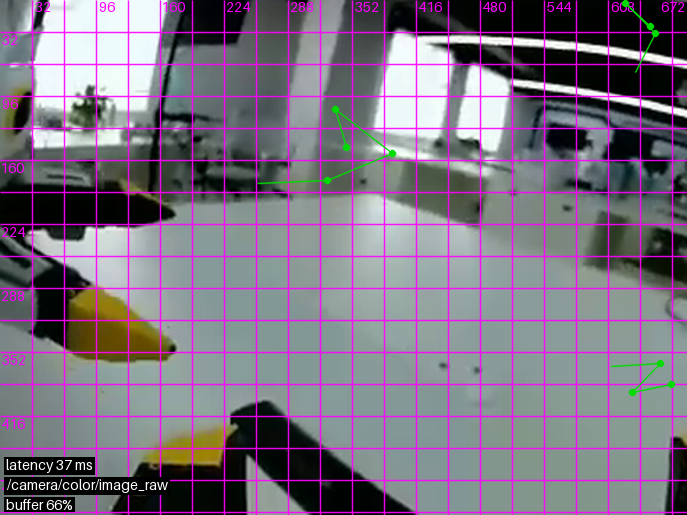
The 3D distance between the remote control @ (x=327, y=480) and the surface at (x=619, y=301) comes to 58.6 centimeters.
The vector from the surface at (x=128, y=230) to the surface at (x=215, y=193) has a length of 250.5 centimeters.
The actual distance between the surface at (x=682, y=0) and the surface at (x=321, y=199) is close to 365.2 centimeters.
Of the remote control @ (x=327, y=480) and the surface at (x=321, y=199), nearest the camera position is the remote control @ (x=327, y=480).
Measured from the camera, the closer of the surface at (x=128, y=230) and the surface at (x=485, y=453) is the surface at (x=485, y=453).
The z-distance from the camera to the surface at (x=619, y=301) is 57.7 centimeters.
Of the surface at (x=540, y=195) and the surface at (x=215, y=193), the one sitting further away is the surface at (x=215, y=193).
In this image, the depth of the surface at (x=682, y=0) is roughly 213.8 centimeters.
